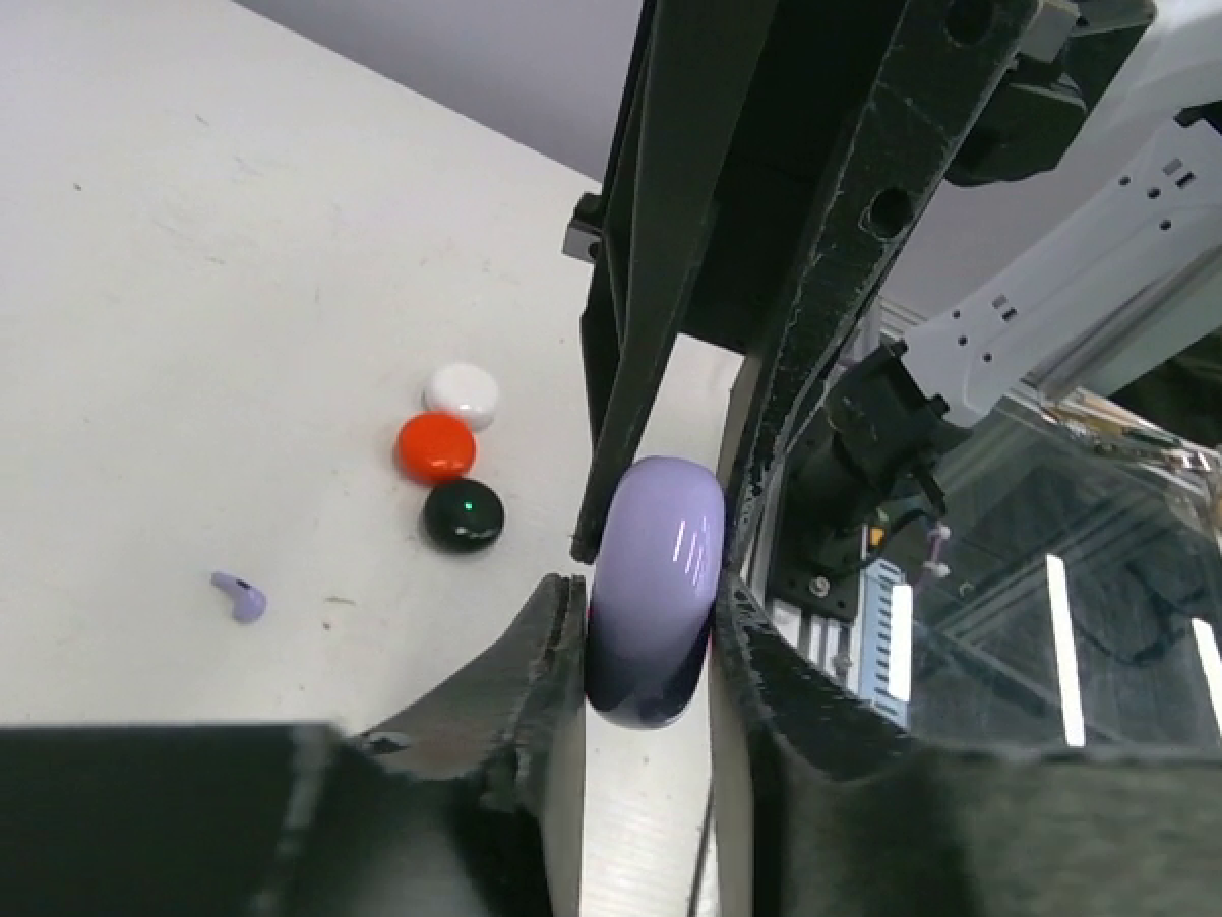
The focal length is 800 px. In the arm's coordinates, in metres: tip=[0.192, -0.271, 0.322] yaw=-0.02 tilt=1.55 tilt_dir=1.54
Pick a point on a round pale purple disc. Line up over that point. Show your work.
Round pale purple disc: pixel (661, 543)
Spot straight below the gripper: (652, 592)
Gap right in the image ≈ -0.008 m
Gap up in the image ≈ -0.007 m (as if seen from straight overhead; perspective puts the point's pixel above the landing spot)
Image right, in the arm's axes = (cos(yaw), sin(yaw)) = (cos(-0.02), sin(-0.02)) = (1.000, -0.020)
Image up, in the arm's axes = (-sin(yaw), cos(yaw)) = (0.020, 1.000)
Move = gap right × image right + gap up × image up = -0.008 × (1.000, -0.020) + (-0.007) × (0.020, 1.000) = (-0.008, -0.007) m
Goal = tip + move = (0.192, -0.271) + (-0.008, -0.007) = (0.184, -0.278) m
Length of the move = √((-0.008)² + (-0.007)²) = 0.011 m
Already lined up (within 0.02 m)? 0.011 < 0.02, so yes
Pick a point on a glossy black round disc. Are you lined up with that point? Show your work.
Glossy black round disc: pixel (462, 517)
Spot straight below the gripper: (652, 592)
Gap right in the image ≈ -0.020 m
Gap up in the image ≈ 0.202 m
Image right, in the arm's axes = (cos(yaw), sin(yaw)) = (cos(-0.02), sin(-0.02)) = (1.000, -0.020)
Image up, in the arm's axes = (-sin(yaw), cos(yaw)) = (0.020, 1.000)
Move = gap right × image right + gap up × image up = -0.020 × (1.000, -0.020) + 0.202 × (0.020, 1.000) = (-0.016, 0.202) m
Goal = tip + move = (0.192, -0.271) + (-0.016, 0.202) = (0.176, -0.069) m
Length of the move = √((-0.016)² + 0.202²) = 0.203 m
Lined up (within 0.02 m)? 0.203 ≥ 0.02, so no
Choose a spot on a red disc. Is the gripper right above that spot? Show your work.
Red disc: pixel (436, 442)
Spot straight below the gripper: (652, 592)
Gap right in the image ≈ -0.045 m
Gap up in the image ≈ 0.251 m
Image right, in the arm's axes = (cos(yaw), sin(yaw)) = (cos(-0.02), sin(-0.02)) = (1.000, -0.020)
Image up, in the arm's axes = (-sin(yaw), cos(yaw)) = (0.020, 1.000)
Move = gap right × image right + gap up × image up = -0.045 × (1.000, -0.020) + 0.251 × (0.020, 1.000) = (-0.040, 0.252) m
Goal = tip + move = (0.192, -0.271) + (-0.040, 0.252) = (0.152, -0.019) m
Length of the move = √((-0.040)² + 0.252²) = 0.255 m
Lined up (within 0.02 m)? 0.255 ≥ 0.02, so no
